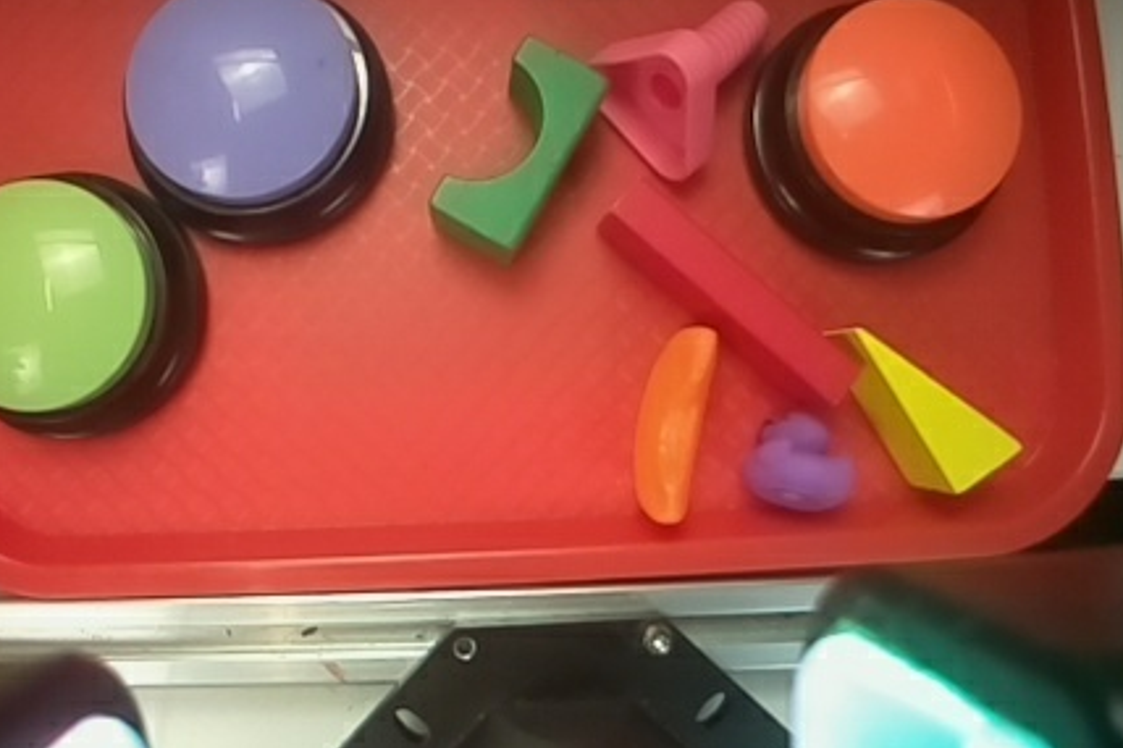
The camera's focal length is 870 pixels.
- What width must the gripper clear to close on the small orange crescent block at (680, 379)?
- I'd put it at 2.0 cm.
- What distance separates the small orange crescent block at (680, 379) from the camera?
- I'd say 27.1 cm.
